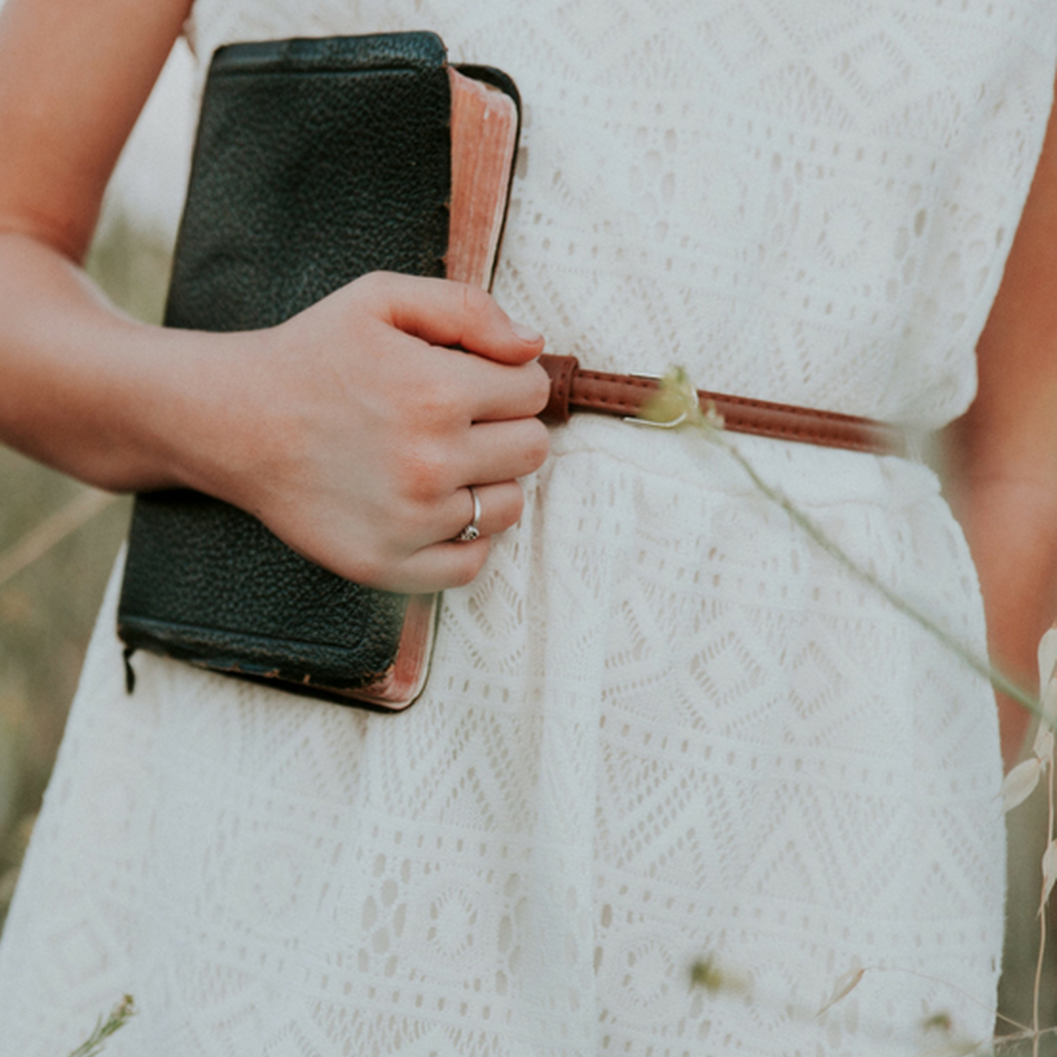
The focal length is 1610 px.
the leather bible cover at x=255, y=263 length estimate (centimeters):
18.4
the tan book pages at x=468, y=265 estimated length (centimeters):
16.9
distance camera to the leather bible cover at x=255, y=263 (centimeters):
47.5
